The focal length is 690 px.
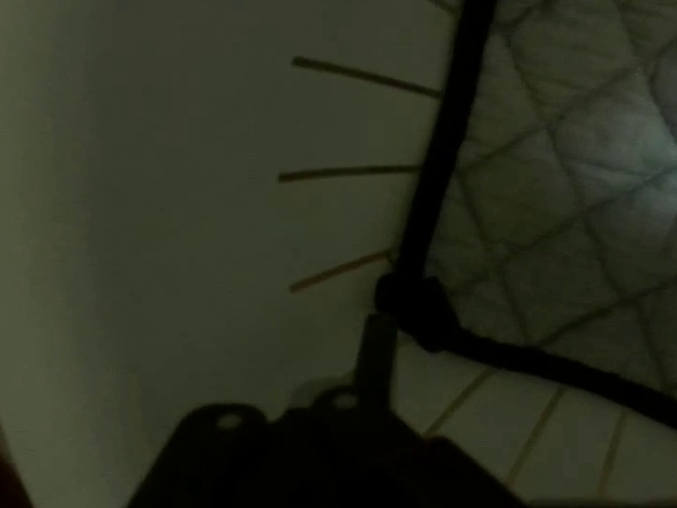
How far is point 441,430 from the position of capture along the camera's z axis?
0.665 feet

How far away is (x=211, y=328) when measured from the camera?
6.24 inches

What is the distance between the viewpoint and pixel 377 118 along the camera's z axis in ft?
0.63

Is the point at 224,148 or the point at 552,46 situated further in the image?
the point at 552,46

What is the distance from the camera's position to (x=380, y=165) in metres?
0.20

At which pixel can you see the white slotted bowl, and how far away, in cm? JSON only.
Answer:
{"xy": [45, 171], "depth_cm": 13.0}

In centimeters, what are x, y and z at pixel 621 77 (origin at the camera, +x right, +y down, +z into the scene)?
(7.9, -4.9, 18.6)

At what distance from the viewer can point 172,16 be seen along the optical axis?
138 mm

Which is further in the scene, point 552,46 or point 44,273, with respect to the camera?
point 552,46

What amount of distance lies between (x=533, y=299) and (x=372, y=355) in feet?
0.30

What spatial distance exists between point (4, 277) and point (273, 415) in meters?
0.07

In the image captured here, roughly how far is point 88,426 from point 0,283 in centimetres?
3.0

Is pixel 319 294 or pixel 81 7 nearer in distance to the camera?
pixel 81 7

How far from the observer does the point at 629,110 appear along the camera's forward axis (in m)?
0.19

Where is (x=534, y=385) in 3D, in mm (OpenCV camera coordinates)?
(63, 43, 216)

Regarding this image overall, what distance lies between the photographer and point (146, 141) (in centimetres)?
14.1

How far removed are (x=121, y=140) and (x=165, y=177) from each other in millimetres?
12

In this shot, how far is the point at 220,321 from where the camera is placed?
161 millimetres
